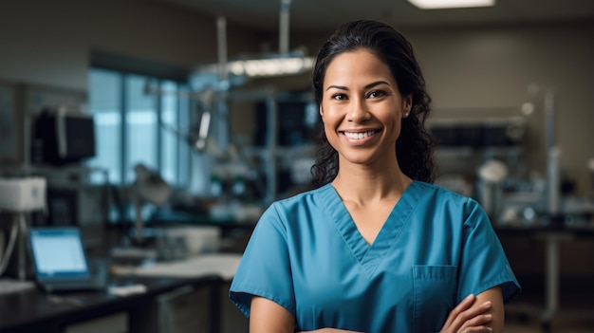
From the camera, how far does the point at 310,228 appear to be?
1360mm

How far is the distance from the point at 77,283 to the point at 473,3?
4.89 m

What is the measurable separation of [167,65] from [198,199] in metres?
1.30

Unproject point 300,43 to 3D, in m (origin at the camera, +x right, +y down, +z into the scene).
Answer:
(0.04, -1.42, 8.85)

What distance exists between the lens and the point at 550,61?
7984 millimetres

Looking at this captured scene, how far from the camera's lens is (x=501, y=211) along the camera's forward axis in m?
6.18

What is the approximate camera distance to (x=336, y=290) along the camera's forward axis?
4.15 feet

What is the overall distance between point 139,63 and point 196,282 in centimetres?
389

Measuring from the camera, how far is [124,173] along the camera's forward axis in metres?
6.65

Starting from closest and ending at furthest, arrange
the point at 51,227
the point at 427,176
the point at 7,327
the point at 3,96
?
the point at 427,176
the point at 7,327
the point at 51,227
the point at 3,96

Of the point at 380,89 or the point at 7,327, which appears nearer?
the point at 380,89

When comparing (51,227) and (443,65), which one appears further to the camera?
(443,65)

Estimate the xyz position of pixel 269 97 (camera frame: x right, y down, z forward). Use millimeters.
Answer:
(-205, -507, 5637)

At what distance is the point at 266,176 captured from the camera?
7.40 m

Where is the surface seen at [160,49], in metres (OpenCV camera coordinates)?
(-1.24, -1.06, 7.03)

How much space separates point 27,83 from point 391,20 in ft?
12.6

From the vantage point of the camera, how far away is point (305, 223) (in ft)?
4.47

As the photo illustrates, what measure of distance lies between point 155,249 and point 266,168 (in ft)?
12.1

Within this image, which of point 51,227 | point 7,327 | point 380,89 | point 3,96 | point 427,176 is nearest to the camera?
point 380,89

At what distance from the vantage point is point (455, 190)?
6191mm

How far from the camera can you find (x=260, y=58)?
447 centimetres

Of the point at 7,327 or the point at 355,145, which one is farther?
the point at 7,327

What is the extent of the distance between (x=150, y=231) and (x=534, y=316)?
3.05 meters
